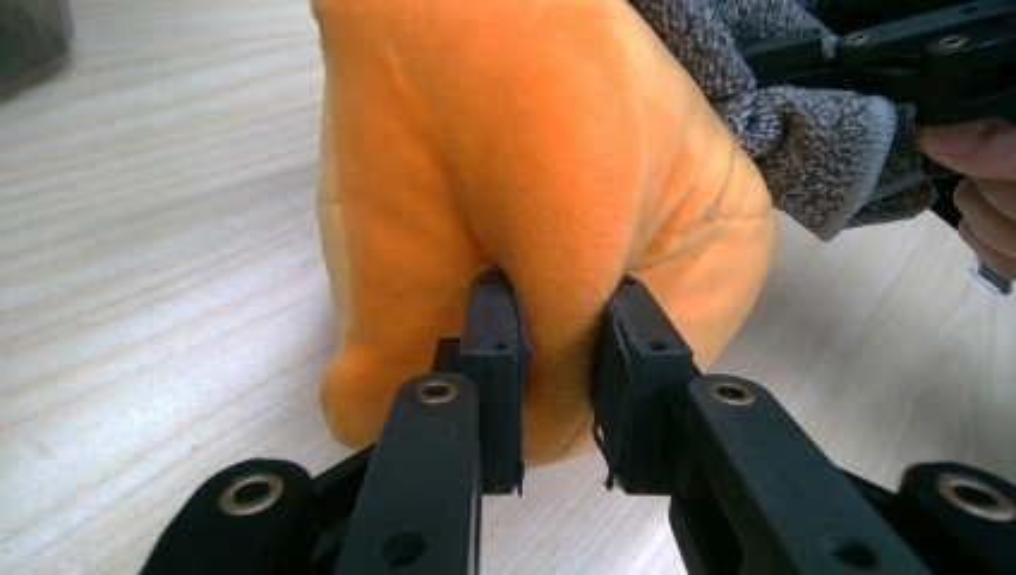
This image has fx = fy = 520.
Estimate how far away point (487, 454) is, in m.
0.078
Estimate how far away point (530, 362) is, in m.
0.095
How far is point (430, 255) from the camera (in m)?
0.097
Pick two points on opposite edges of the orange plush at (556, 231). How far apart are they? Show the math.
Real size ≈ 10.3 cm
Edge pixels: (322, 231), (772, 231)
Apparent size = 772 − 322 = 450 px
